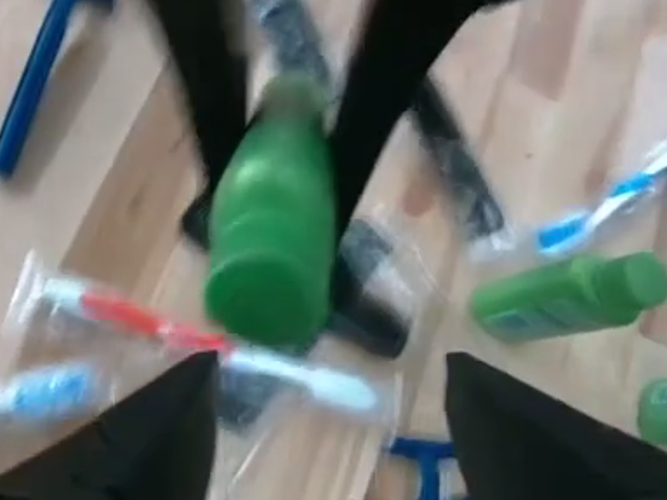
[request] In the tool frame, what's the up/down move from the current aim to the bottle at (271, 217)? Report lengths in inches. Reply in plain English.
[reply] Moving 1.3 inches up aligns it.
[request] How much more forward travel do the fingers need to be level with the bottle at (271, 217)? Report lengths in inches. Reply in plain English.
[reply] 0.3 inches ahead.
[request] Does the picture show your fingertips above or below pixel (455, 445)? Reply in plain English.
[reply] In the picture, the fingertips are above pixel (455, 445).
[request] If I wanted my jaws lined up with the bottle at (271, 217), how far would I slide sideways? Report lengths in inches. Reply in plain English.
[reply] Best guess: 0.5 inches to the left.
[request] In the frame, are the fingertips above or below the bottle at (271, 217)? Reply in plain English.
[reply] In the frame, the fingertips are below the bottle at (271, 217).
